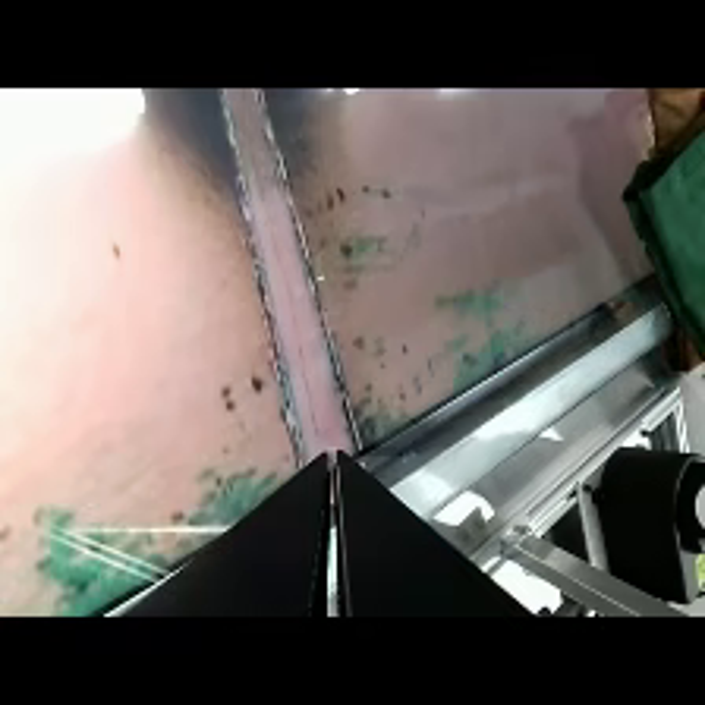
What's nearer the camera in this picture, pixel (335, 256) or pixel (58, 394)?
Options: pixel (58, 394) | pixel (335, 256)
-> pixel (58, 394)
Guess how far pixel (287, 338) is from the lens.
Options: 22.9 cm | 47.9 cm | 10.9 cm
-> 47.9 cm
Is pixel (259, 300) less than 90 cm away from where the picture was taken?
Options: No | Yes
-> Yes
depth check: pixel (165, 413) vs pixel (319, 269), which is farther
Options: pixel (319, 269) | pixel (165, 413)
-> pixel (319, 269)
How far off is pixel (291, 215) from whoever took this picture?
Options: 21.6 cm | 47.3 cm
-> 47.3 cm
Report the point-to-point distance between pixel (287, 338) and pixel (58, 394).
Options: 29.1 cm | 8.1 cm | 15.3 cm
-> 15.3 cm
